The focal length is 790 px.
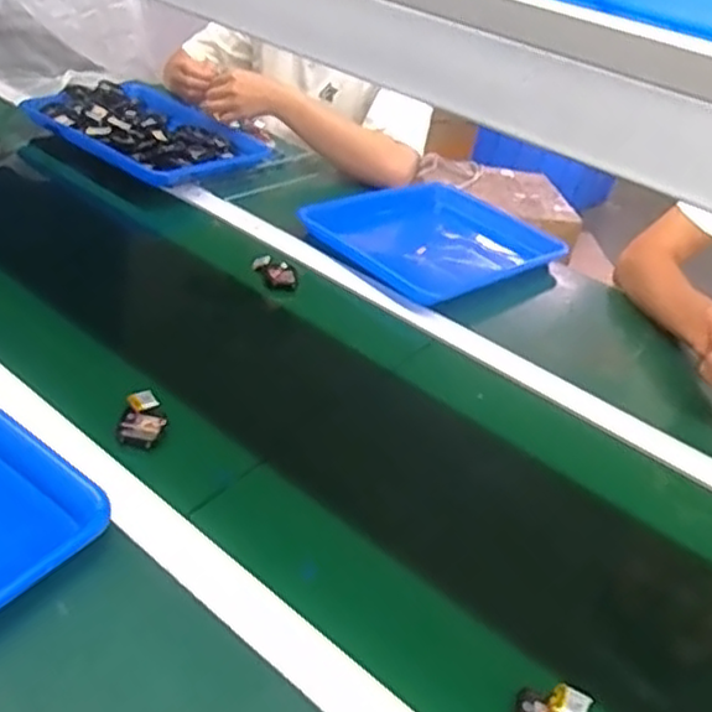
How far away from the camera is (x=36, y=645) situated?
0.497 meters

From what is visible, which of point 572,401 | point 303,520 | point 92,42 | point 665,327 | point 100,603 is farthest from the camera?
point 92,42

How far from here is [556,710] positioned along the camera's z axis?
54.3cm

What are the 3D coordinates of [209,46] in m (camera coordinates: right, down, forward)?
(-0.271, -0.575, 1.407)

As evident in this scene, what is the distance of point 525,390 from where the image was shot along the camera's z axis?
84.4 centimetres

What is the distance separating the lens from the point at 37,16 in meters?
1.212

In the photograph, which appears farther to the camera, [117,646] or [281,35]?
[117,646]

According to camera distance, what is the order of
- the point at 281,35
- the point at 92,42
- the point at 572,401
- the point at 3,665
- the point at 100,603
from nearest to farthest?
the point at 281,35 < the point at 3,665 < the point at 100,603 < the point at 572,401 < the point at 92,42

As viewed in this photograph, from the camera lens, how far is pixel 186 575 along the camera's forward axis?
563 millimetres

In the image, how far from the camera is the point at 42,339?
41.19 inches

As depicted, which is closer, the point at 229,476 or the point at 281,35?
the point at 281,35

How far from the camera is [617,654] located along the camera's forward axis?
1.214m

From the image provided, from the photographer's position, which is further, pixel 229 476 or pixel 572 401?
pixel 572 401

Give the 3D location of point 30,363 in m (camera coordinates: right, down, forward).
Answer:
(-0.445, 0.010, 1.052)

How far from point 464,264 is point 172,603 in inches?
23.75

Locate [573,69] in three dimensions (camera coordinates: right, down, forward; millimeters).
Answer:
(87, -116, 321)

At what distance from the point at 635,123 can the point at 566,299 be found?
76.0 centimetres

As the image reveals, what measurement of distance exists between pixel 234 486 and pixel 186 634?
0.132 meters

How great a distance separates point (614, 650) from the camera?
1.214 metres

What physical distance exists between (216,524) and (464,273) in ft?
1.688

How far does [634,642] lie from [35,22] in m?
1.308

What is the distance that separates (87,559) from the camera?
54.5 centimetres

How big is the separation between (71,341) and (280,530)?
554mm
